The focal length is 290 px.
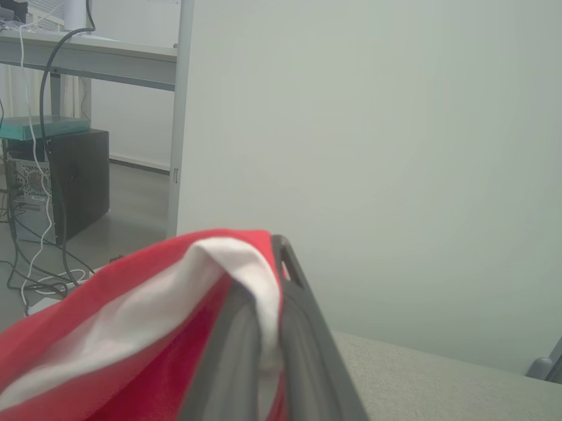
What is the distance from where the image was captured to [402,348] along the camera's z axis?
0.430 metres

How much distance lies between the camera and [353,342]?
0.415m

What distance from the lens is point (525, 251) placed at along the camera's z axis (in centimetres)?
60.4

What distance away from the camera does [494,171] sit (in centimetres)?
57.7

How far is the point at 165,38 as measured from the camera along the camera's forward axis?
7.476ft

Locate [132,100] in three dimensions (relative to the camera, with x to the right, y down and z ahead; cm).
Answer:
(-136.4, -101.0, 261.9)

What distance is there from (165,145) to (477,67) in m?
2.575

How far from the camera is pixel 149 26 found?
92.52 inches

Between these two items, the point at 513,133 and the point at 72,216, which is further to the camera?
the point at 72,216

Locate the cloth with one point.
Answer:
(133, 316)

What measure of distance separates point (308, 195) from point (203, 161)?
0.819ft

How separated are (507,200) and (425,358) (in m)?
0.386

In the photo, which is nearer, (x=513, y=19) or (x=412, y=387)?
(x=412, y=387)

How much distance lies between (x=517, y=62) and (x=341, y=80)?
0.318 m

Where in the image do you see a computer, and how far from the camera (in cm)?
(68, 176), 117.8 cm

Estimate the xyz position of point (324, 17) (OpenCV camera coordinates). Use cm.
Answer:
(8.0, -36.1, 54.9)

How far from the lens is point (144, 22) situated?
234.9 centimetres

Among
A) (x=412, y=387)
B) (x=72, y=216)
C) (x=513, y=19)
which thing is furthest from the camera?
(x=72, y=216)

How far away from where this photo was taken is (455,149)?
1.895ft
